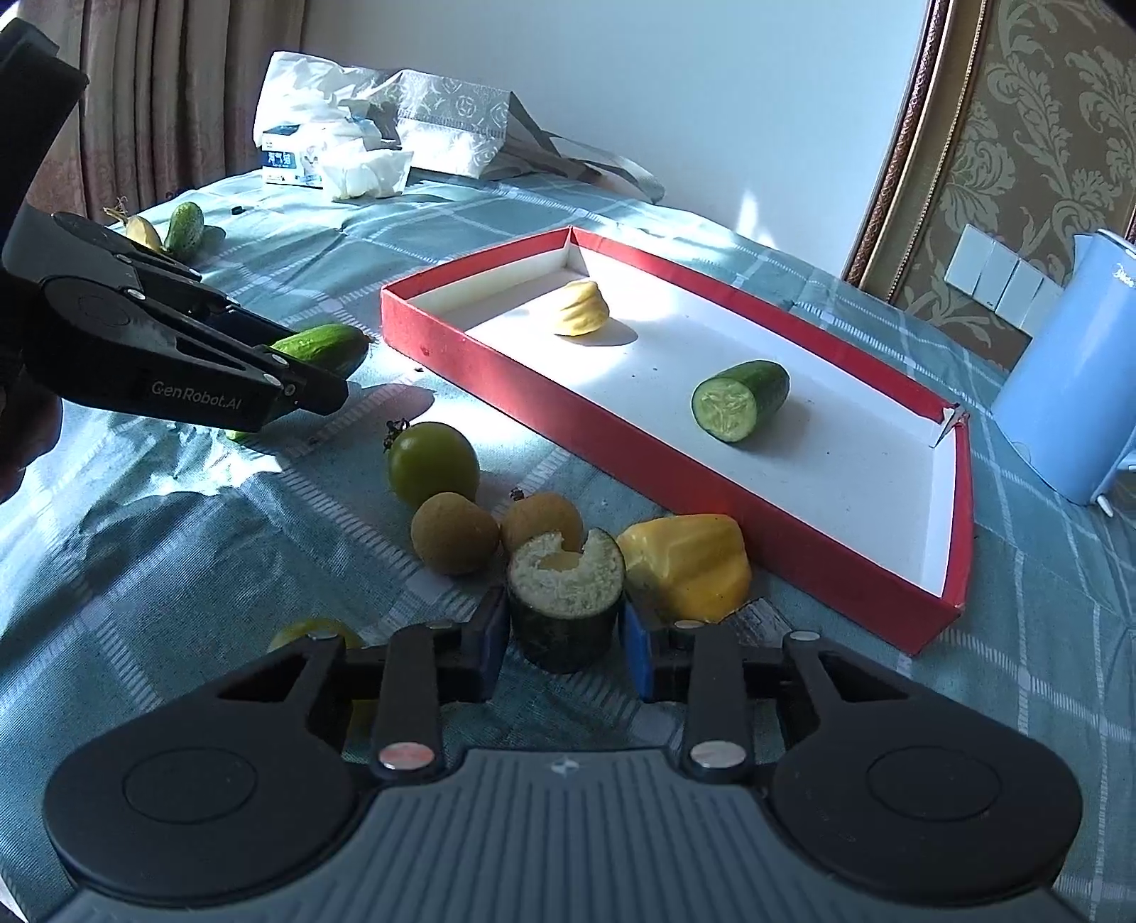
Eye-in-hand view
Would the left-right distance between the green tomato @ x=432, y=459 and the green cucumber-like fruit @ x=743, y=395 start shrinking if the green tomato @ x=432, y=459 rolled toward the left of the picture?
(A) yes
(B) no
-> B
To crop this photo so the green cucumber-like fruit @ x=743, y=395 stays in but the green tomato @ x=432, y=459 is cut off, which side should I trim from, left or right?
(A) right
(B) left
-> B
